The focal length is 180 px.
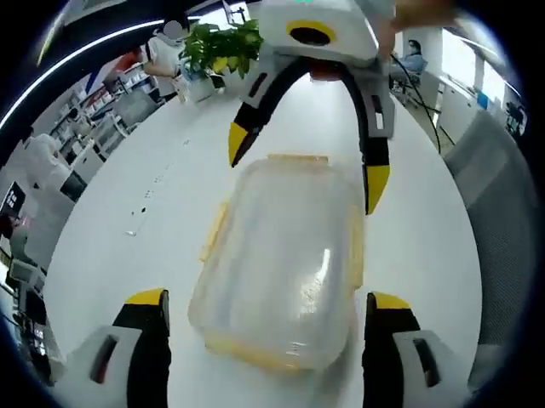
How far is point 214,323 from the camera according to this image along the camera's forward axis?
0.154 m

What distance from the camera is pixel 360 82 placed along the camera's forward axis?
98 millimetres

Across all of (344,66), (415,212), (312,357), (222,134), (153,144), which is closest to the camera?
(344,66)

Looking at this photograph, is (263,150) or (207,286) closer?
(207,286)

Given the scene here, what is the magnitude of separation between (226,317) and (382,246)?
0.614ft

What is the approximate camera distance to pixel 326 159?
0.890 ft

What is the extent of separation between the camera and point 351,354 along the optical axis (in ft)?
0.385

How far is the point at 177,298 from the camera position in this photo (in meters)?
0.181

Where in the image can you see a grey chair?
(502,212)

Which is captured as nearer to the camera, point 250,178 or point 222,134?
point 250,178

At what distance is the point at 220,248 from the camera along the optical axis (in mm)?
205

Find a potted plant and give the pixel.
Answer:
(223, 47)

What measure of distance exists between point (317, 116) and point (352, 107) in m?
0.122

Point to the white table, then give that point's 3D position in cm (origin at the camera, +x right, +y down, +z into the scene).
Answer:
(128, 195), at (-33.7, -3.4, 33.2)

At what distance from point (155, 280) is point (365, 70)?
1.065ft

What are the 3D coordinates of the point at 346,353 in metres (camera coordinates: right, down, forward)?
(0.072, 0.136, 0.119)

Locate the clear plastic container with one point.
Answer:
(285, 259)

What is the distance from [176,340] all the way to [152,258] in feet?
0.414

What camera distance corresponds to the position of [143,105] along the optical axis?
147.4cm

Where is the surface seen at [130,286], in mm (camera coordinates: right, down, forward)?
(-213, 118, 196)

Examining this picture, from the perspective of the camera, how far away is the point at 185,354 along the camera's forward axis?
5.43 inches
